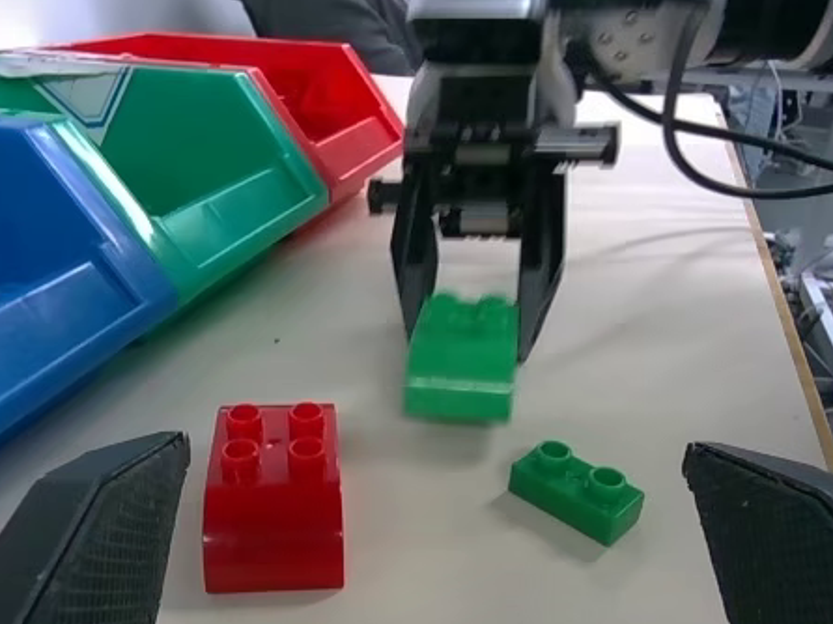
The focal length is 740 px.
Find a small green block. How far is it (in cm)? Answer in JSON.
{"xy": [592, 497], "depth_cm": 18.8}
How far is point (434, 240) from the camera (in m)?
0.28
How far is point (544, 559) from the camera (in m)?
0.18
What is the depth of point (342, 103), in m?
0.42
